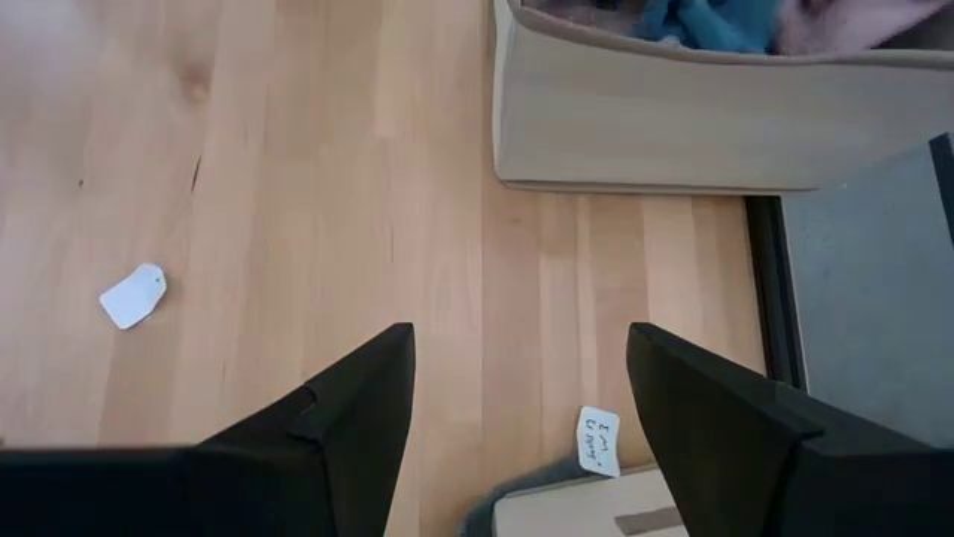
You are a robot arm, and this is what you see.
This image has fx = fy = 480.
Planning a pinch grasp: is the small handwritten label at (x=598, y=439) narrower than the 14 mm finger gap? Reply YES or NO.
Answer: NO.
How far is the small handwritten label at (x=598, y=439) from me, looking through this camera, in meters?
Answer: Roughly 0.385 m.
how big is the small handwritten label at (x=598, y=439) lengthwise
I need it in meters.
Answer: Roughly 0.049 m.
